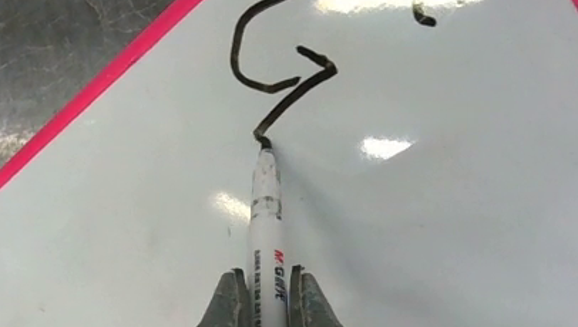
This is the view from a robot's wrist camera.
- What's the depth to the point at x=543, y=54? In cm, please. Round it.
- around 16 cm
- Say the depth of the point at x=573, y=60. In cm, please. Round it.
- around 15 cm
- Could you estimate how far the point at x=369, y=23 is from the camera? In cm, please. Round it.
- around 17 cm
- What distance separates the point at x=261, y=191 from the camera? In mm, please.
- around 166 mm
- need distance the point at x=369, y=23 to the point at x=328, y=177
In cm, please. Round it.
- around 5 cm
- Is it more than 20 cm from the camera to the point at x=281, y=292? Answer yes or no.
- no
